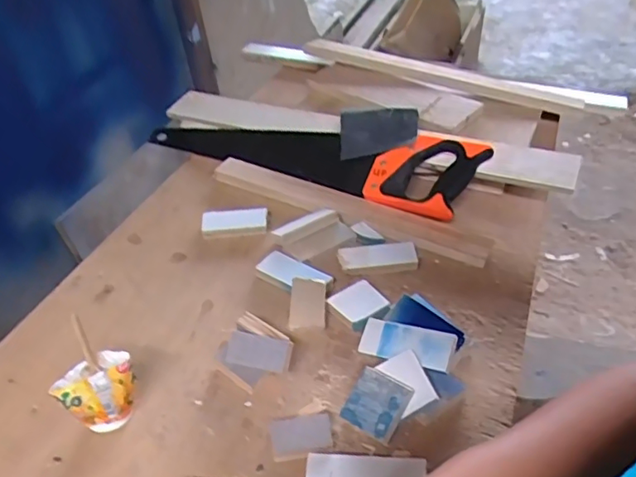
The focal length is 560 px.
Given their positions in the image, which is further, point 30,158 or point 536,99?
point 30,158

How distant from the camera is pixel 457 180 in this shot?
0.766 metres

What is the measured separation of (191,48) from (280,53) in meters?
0.394

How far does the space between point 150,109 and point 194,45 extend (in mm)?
213

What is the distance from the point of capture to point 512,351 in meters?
0.587

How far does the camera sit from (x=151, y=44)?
1254mm

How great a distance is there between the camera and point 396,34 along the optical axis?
2.295 meters

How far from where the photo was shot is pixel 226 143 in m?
0.881

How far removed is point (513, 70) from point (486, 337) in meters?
2.370

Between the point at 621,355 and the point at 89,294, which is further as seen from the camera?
the point at 621,355

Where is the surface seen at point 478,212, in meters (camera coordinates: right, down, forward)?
(0.213, -0.035, 0.747)

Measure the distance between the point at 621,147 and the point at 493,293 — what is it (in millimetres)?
1985

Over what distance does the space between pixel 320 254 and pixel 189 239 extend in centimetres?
17.3

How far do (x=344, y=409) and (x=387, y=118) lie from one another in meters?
0.424

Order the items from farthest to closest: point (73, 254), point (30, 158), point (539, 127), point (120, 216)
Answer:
1. point (120, 216)
2. point (73, 254)
3. point (30, 158)
4. point (539, 127)

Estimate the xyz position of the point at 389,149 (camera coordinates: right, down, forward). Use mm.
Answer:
(97, -121, 761)

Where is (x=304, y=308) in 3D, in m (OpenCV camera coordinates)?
(-0.015, 0.076, 0.612)

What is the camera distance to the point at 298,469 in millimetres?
494

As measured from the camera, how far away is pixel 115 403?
51.5 cm

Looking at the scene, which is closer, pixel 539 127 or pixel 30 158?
pixel 539 127

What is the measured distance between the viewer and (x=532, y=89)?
2.994ft

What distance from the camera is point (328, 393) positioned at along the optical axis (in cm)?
55.4

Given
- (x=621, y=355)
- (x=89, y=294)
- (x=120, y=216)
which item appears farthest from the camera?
(x=621, y=355)
